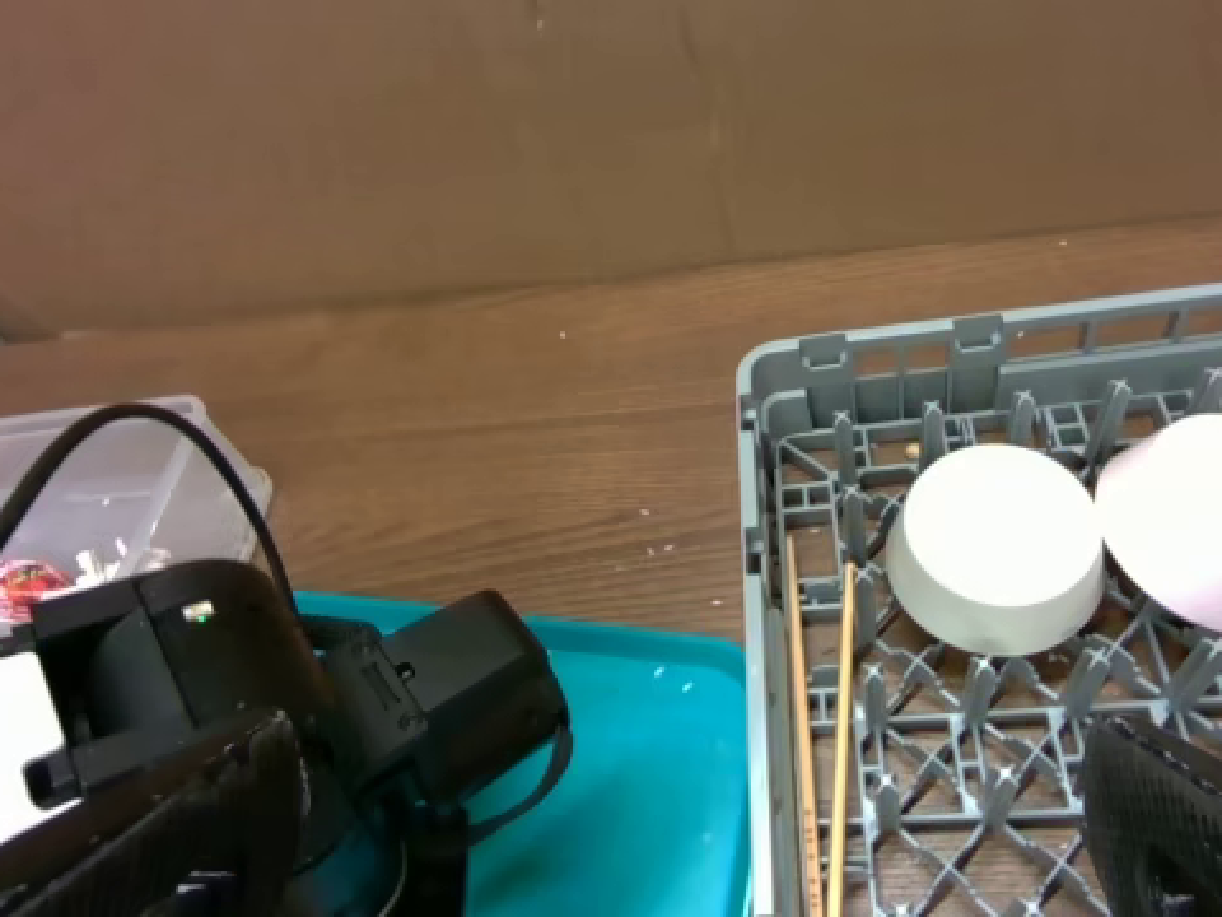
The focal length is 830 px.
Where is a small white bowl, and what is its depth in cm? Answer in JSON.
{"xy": [996, 533], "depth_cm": 42.8}
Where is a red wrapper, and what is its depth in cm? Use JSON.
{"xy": [6, 589], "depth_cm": 63.5}
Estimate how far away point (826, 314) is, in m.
0.675
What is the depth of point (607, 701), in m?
0.516
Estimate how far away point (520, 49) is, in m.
0.589
